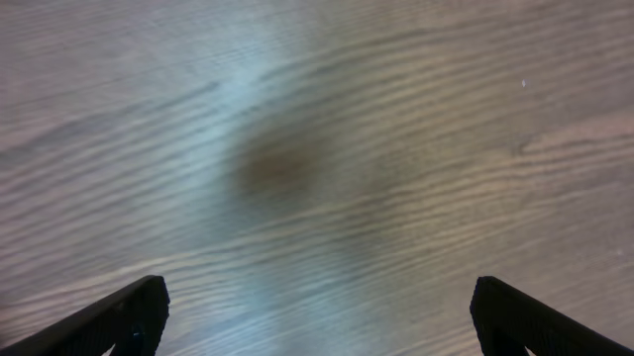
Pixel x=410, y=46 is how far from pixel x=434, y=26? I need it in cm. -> 2.6 cm
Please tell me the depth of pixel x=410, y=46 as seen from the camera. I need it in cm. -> 25.8 cm
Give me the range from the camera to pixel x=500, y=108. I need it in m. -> 0.280 m
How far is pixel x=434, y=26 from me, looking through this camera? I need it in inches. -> 10.1 in
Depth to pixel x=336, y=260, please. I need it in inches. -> 11.2 in
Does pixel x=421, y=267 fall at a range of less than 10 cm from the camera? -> nope
